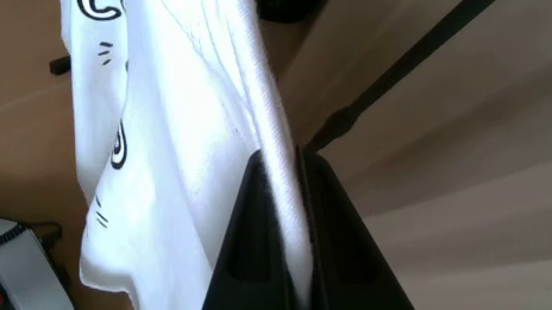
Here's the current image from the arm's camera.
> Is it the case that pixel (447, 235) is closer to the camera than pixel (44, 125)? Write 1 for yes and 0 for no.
1
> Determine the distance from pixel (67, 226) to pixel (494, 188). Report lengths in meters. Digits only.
1.076
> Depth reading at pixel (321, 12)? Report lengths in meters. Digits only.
0.768
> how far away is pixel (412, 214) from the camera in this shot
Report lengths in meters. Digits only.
0.812
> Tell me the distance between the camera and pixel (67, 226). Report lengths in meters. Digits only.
1.086
